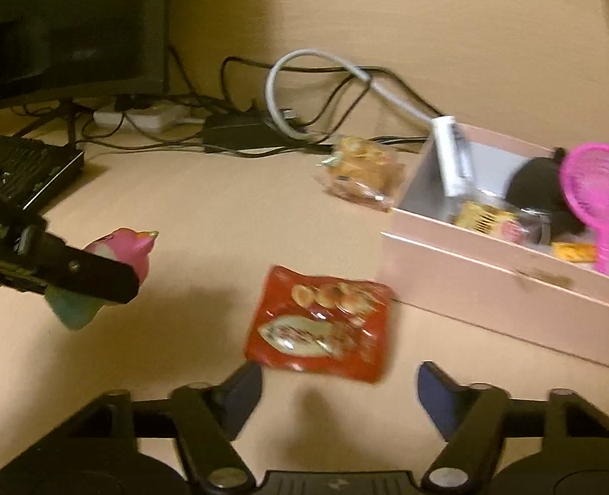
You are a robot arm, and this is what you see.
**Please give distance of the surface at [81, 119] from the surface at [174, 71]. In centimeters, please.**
Close to 23cm.

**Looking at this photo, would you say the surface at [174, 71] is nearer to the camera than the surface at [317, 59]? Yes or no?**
no

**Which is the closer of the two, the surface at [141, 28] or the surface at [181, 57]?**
The surface at [141, 28] is closest.

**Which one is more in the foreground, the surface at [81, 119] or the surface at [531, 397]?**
The surface at [531, 397] is the nearer one.

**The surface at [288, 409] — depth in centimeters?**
Roughly 19cm.

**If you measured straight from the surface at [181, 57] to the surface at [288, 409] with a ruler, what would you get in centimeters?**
Around 50cm, point to point.

